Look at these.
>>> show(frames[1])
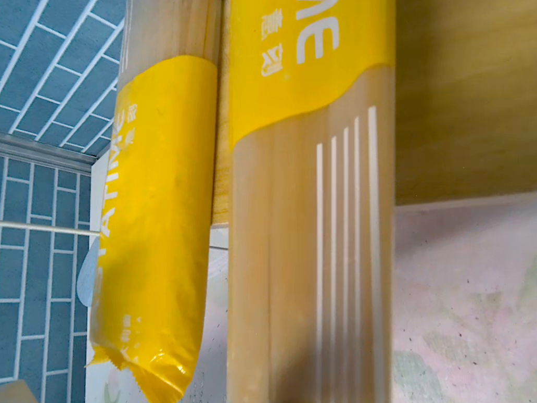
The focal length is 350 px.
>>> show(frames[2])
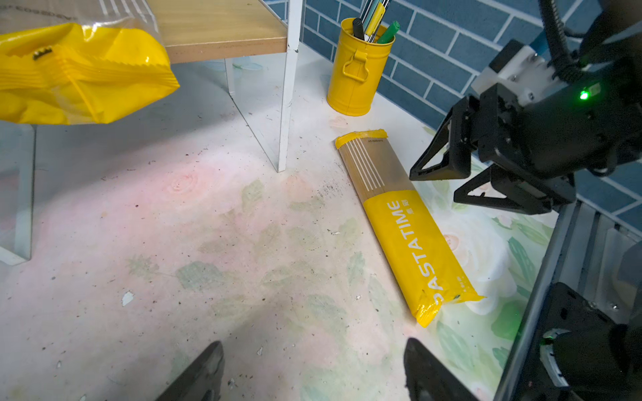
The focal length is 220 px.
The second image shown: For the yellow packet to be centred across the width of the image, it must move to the left.
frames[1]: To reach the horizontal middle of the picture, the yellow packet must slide right.
